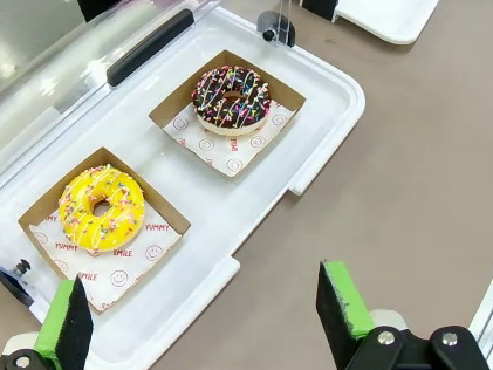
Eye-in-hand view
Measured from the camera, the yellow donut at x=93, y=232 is 421 mm away.
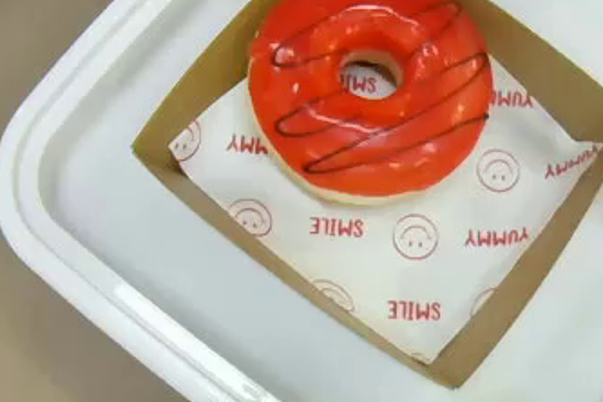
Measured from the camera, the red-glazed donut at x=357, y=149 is 225 mm away.
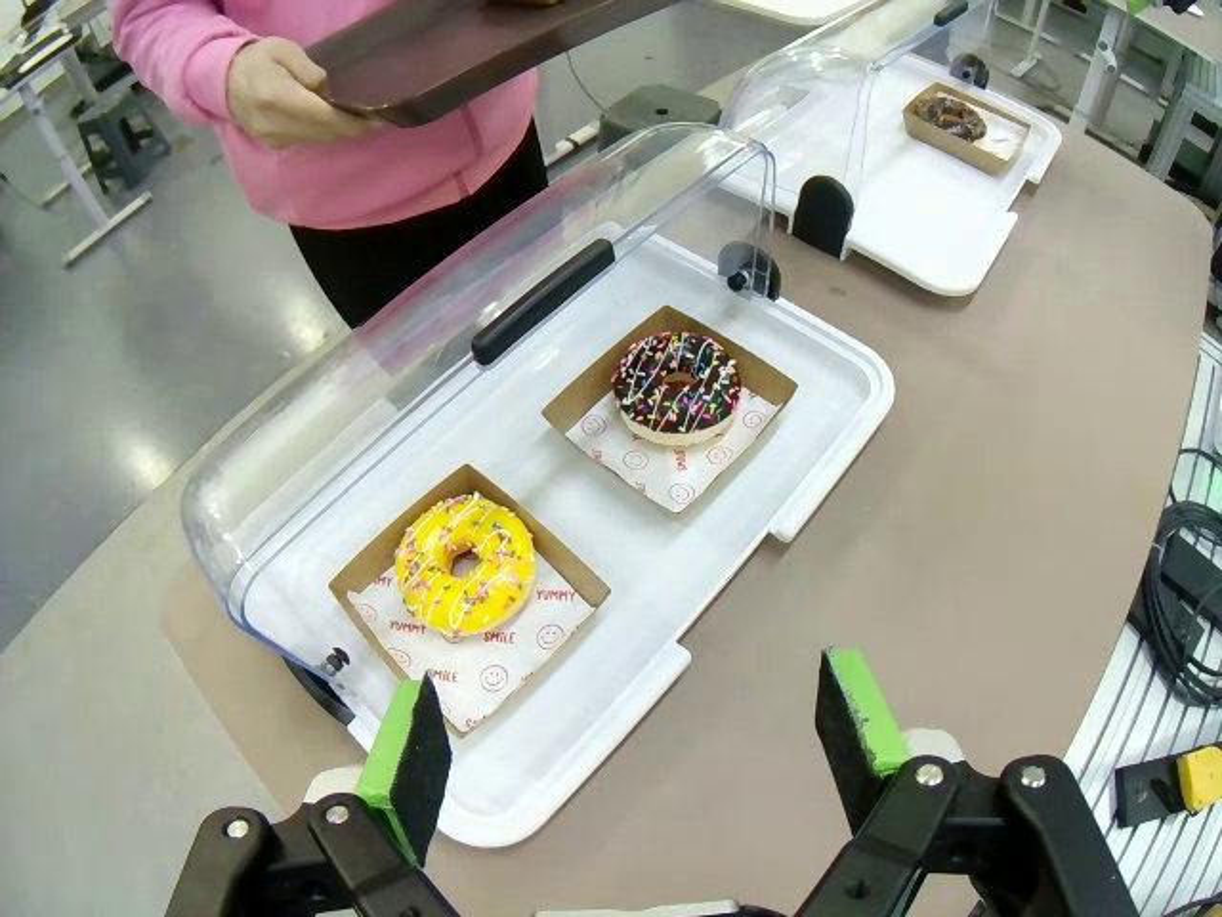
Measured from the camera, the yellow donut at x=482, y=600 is 421 mm away.
